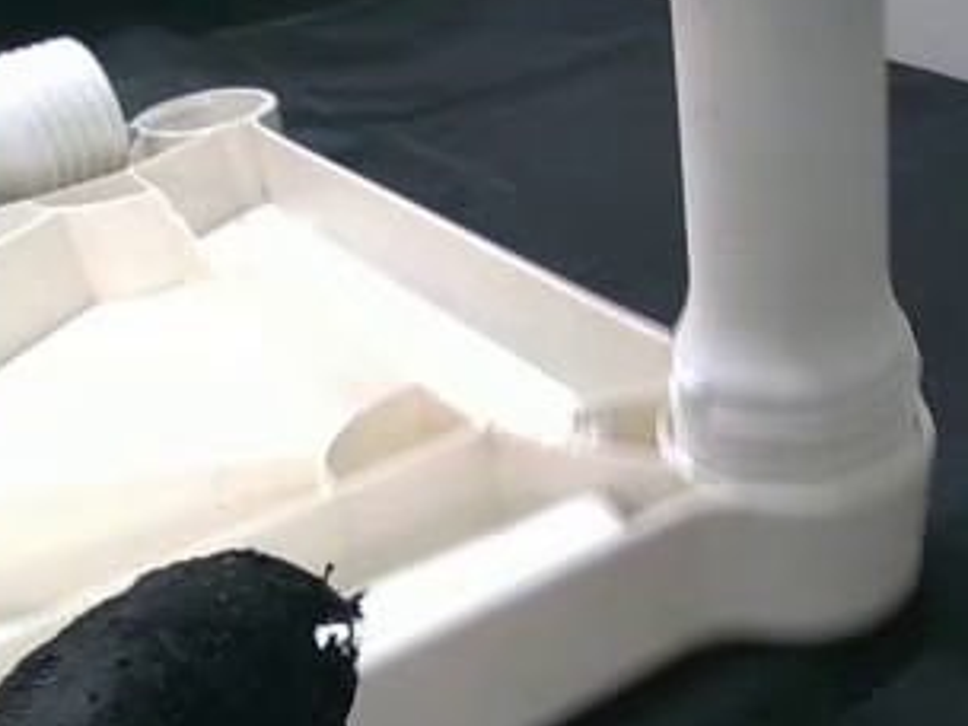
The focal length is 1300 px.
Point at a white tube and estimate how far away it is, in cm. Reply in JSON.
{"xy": [797, 370], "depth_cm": 21.1}
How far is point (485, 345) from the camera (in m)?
0.325
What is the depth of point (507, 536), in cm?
22.3
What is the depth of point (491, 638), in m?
0.204
